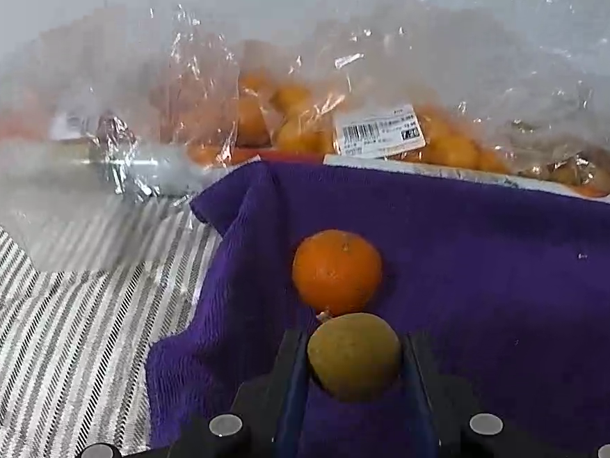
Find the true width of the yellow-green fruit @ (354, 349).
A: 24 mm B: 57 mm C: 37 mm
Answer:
A
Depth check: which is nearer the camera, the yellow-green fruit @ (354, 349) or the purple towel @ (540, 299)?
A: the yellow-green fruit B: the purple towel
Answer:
A
